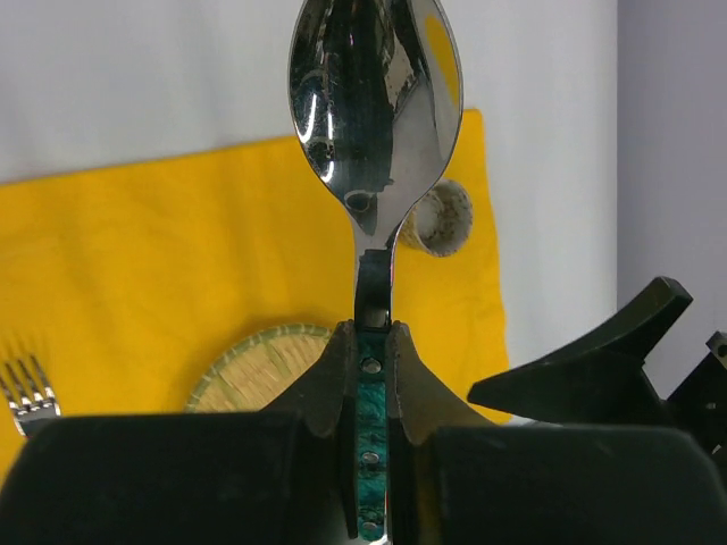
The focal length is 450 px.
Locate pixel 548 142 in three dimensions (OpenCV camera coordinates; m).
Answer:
(0.215, -0.157, 0.530)

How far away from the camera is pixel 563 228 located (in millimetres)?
572

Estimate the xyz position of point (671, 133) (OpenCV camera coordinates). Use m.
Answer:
(0.403, -0.187, 0.585)

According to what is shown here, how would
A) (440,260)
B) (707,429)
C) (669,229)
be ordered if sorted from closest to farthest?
(707,429)
(440,260)
(669,229)

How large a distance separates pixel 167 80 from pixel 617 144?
602mm

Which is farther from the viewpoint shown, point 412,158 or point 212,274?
point 212,274

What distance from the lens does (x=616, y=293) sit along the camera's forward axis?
666 mm

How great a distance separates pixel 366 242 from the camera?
0.393ft

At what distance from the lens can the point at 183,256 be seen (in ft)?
1.092

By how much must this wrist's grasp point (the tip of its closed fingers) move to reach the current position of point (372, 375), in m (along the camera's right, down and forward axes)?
(0.000, 0.008, -0.031)

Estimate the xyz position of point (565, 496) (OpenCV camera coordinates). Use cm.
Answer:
(1.3, 1.5, 3.0)

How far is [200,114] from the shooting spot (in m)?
0.325

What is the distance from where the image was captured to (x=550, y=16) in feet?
1.645

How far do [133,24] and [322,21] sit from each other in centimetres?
26.8

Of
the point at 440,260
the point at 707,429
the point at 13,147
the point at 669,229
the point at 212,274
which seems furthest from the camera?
the point at 669,229

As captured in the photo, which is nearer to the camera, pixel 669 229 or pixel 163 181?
pixel 163 181

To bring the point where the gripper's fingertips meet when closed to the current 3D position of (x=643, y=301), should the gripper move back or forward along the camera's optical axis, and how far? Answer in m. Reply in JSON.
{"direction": "forward", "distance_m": 0.083}

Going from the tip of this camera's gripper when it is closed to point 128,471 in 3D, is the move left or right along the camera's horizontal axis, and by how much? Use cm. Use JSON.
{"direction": "left", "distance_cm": 1.8}

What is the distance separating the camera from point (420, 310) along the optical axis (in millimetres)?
462

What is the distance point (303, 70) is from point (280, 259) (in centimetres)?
27.7

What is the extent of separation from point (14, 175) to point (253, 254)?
0.161m

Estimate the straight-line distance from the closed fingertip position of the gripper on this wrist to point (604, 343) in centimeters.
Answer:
15.1

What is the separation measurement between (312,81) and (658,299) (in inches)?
8.26

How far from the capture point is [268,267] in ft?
1.209

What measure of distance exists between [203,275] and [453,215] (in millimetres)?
243

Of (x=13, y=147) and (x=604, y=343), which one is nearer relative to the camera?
(x=604, y=343)

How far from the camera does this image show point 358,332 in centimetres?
12.9
